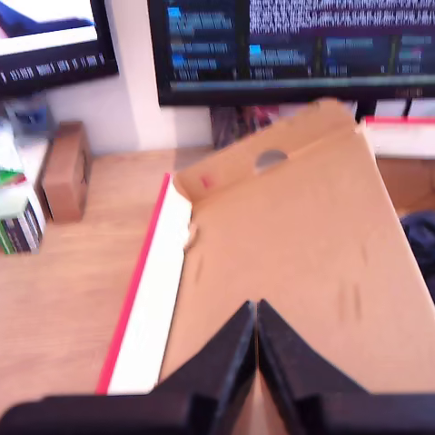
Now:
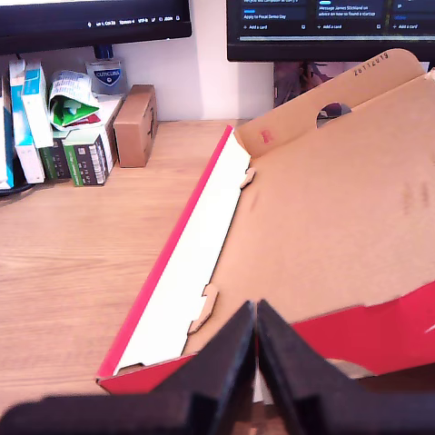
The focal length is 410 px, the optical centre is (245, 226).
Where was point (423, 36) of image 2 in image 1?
[353, 79]
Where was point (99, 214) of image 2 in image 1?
[36, 292]
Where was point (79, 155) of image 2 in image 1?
[8, 228]
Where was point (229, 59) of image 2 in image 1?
[161, 103]
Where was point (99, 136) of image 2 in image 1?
[28, 202]
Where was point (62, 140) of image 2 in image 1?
out of view
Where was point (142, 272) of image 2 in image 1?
[89, 365]
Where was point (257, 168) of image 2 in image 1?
[199, 223]
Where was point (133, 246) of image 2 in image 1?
[77, 331]
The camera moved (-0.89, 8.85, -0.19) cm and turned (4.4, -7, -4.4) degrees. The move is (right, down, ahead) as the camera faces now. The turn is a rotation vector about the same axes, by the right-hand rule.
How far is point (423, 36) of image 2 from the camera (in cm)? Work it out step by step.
Same point in image 1: (353, 79)
Lens distortion: small
With the camera's turn undone = (353, 79) rotated by (-4.4, 7, 4.4) degrees = (415, 119)
Shift in y = 119 - 36 = 83 px
Pixels from centre = 119 - 226 = -107 px
Depth = (focal length · move down - pixels from centre · move ahead) / shift = (410 · 8.85 - (-107) · (-0.19)) / 83 = (3628.5 - 20.33) / 83 = 3608.17 / 83 = 43.5 cm
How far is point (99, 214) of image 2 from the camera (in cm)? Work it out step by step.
Same point in image 1: (36, 292)
Lens distortion: small
With the camera's turn undone = (36, 292) rotated by (-4.4, 7, 4.4) degrees = (88, 307)
Shift in y = 307 - 214 = 93 px
Pixels from centre = 307 - 226 = 81 px
Depth = (focal length · move down - pixels from centre · move ahead) / shift = (410 · 8.85 - 81 · (-0.19)) / 93 = (3628.5 - (-15.39)) / 93 = 3643.89 / 93 = 39.2 cm
